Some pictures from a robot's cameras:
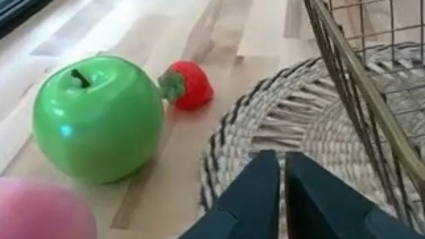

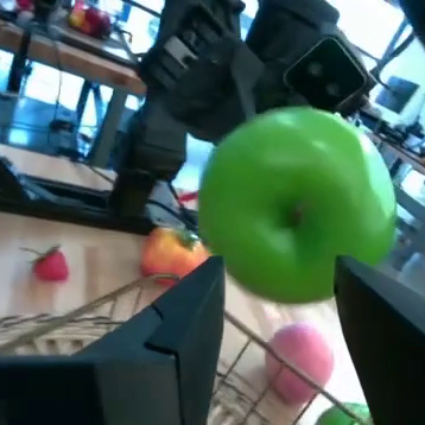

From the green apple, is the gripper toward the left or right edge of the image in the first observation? right
